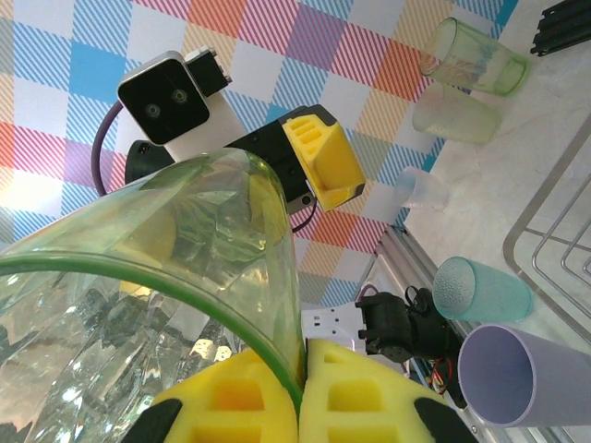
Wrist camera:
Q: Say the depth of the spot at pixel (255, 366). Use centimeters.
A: ~7.4 centimeters
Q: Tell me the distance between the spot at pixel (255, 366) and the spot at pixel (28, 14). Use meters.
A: ~0.750 meters
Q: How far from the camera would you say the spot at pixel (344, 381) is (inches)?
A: ~2.7 inches
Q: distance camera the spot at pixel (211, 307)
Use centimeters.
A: ~6.3 centimeters
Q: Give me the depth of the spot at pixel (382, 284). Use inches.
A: ~31.2 inches
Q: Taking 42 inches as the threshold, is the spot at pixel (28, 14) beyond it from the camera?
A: No
